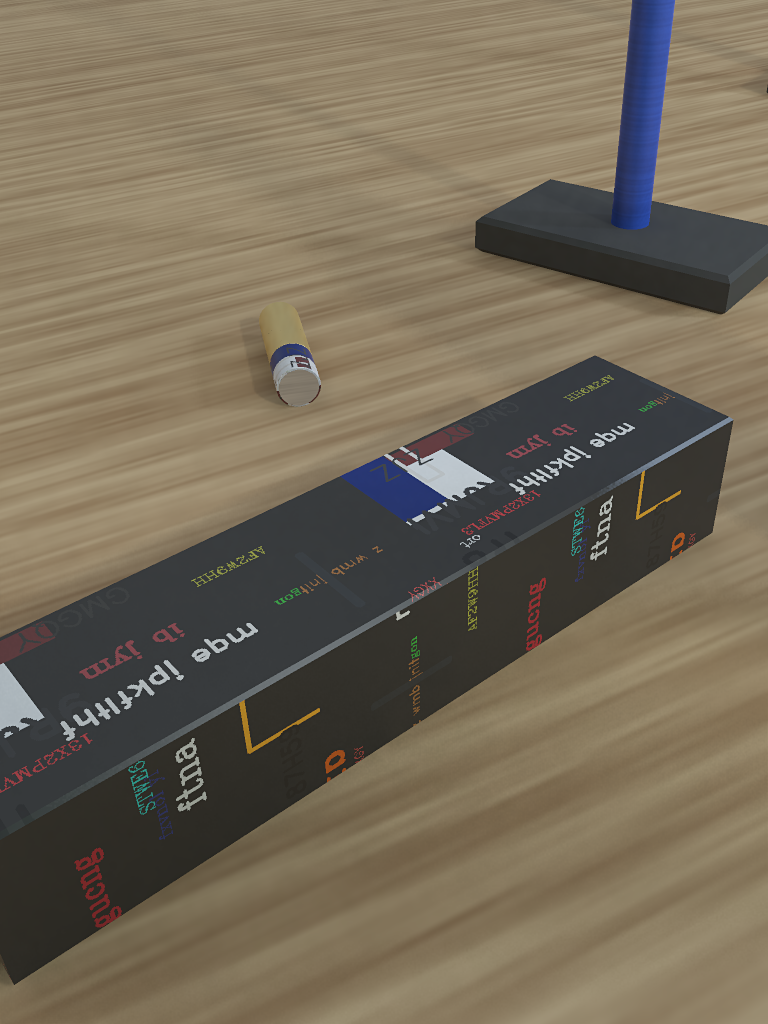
Euclidean distance the spot at 11,525 to the battery at 289,355 (cm): 10.1
the spot at 613,378 depth (cm): 27.6
the spot at 613,378 / the spot at 406,543 distance (cm): 8.7
depth at the battery at 289,355 (cm): 33.9
nearer the camera, the spot at 406,543 or the spot at 101,15: spot at 406,543
the spot at 445,637 depth value (cm): 22.1
the spot at 746,14 or the spot at 584,933 farther away: spot at 746,14
the spot at 11,525 z distance from camera (cm): 29.4
